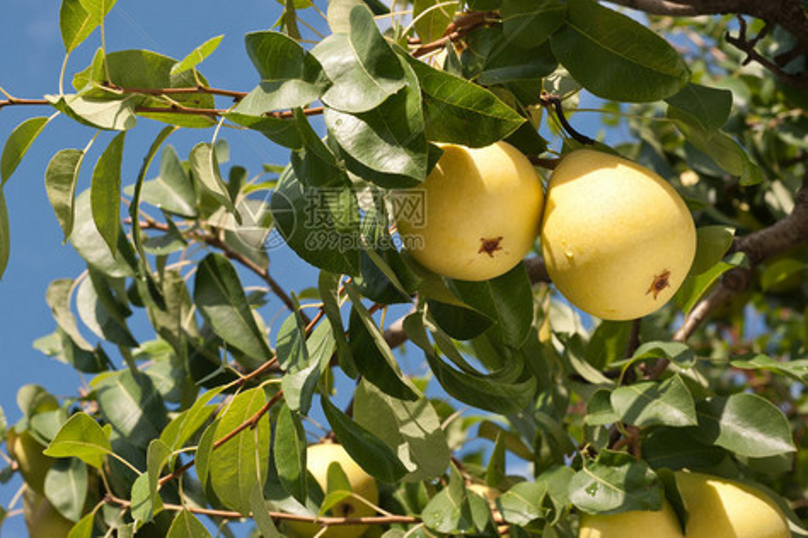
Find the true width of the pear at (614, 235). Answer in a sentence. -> The physical width of the pear at (614, 235) comes out to 7.1 centimetres.
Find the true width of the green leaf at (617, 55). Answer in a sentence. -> The physical width of the green leaf at (617, 55) comes out to 3.9 centimetres.
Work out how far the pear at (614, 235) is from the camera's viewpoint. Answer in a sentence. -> Along the camera's viewing axis, the pear at (614, 235) is 65.9 centimetres out.
